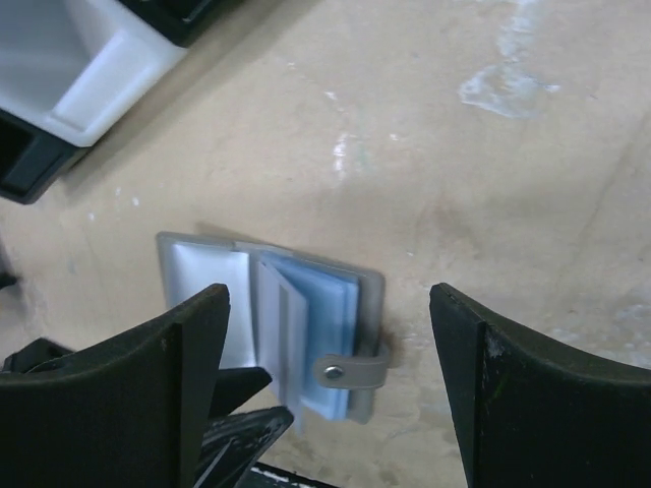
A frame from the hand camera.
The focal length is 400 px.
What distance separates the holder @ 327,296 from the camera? ~222 mm
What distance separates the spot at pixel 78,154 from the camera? ~284 mm
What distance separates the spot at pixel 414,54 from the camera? ~174 mm
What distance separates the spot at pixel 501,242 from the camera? ~180 mm
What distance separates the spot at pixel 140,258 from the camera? ~330 mm
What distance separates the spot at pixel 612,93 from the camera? ~143 mm
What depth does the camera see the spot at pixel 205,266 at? ~268 mm
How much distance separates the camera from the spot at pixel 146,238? ~317 mm
